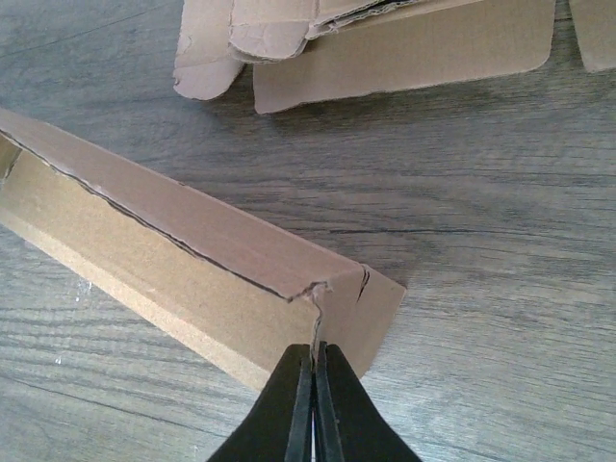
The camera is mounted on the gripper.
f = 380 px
Point (542, 58) has a depth from the camera of 175 millimetres.
The picture puts point (461, 307) at a depth of 186 millimetres.
Measured point to point, point (389, 140) and point (326, 203) are 50 millimetres apart.
In camera coordinates, point (389, 140) has a depth of 213 millimetres.
The 3D distance between point (468, 262) and point (542, 58) comes to 102 millimetres.
For point (72, 225) versus point (468, 262), closer to the camera is point (72, 225).
